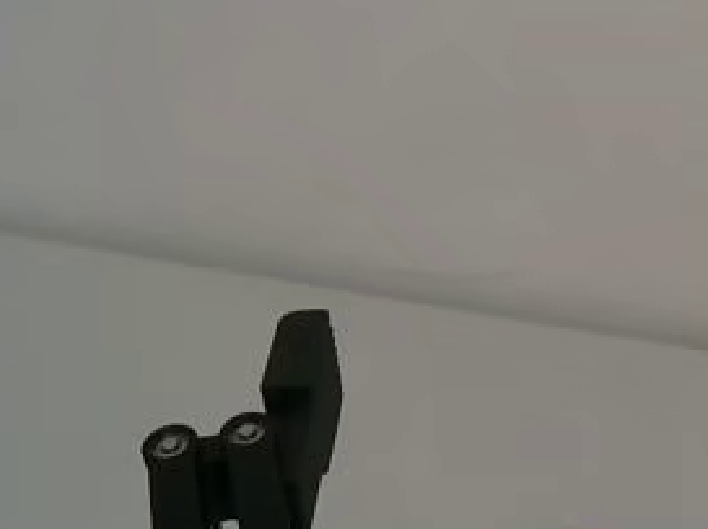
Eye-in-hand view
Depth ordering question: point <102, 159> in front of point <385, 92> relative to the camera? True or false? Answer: false
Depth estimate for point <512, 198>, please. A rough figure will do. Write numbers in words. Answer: forty-seven centimetres
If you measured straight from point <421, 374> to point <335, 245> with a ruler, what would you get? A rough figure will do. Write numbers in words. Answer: nine centimetres
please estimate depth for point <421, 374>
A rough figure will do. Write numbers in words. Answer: forty-six centimetres
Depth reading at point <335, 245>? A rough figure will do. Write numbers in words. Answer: fifty-two centimetres
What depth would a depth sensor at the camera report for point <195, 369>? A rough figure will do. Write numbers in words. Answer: forty-seven centimetres
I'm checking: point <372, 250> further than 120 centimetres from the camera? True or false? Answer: false
